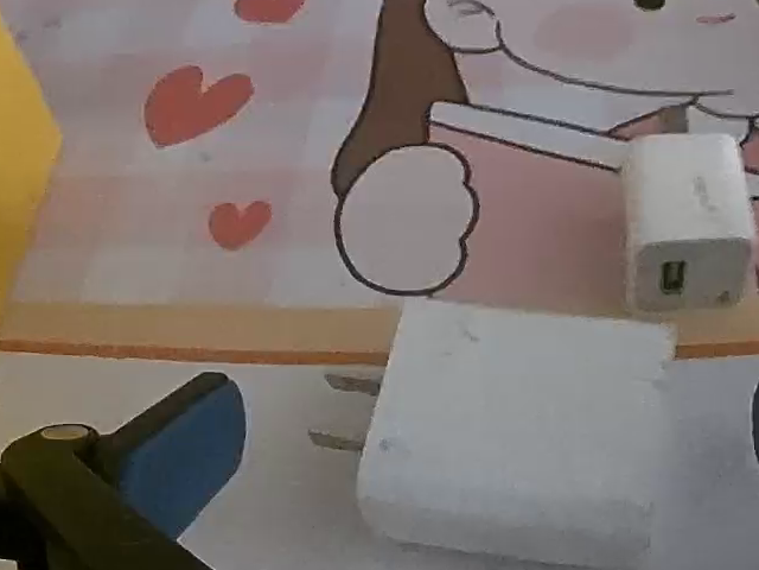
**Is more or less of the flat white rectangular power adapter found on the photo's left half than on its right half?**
Less

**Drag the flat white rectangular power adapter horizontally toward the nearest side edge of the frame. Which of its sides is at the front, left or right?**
Right

